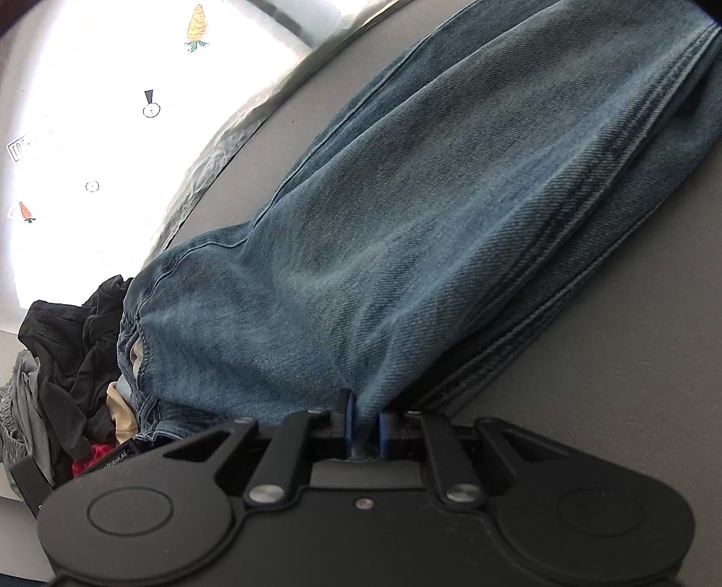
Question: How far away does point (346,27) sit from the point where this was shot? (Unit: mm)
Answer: Around 285 millimeters.

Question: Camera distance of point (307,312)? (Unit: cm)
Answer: Around 15.5 centimeters.

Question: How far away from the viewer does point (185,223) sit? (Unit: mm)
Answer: Around 470 millimeters.

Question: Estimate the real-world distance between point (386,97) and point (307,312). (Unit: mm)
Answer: Around 125 millimeters.

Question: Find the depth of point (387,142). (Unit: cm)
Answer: Around 14.5 centimeters.

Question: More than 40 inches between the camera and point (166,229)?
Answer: No.

